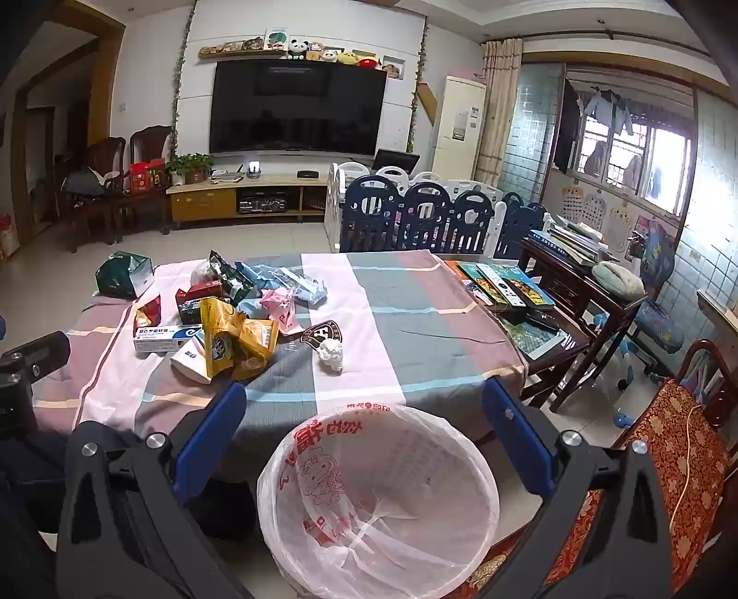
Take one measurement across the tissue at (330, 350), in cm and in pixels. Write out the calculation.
Physical span ~ 4.7 cm
Edge pixels: (330, 338), (330, 368)
Apparent span = 368 - 338 = 30 px
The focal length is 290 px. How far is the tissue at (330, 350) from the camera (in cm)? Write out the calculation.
Depth = focal length * physical span / apparent span = 290 * 4.7 / 30 = 45.4 cm
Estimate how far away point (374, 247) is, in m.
1.880
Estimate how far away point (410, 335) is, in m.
0.540
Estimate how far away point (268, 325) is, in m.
0.430
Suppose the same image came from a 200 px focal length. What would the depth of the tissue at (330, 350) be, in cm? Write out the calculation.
Depth = focal length * physical span / apparent span = 200 * 4.7 / 30 = 31.3 cm
